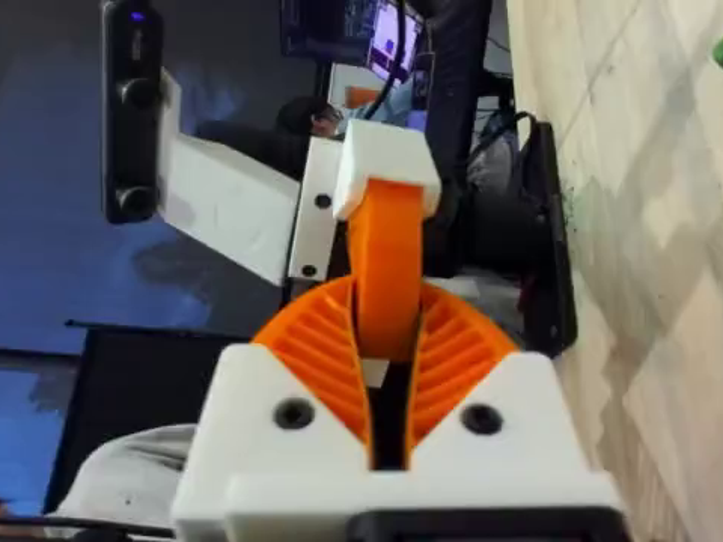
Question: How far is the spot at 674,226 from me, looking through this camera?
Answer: 28.4 cm

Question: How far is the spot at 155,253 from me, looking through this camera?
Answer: 206.2 cm

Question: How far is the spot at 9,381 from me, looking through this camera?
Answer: 189.0 cm

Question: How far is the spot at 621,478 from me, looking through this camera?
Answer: 30.7 cm

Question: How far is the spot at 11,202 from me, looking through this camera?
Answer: 204.2 cm

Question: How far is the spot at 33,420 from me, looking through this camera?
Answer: 186.5 cm

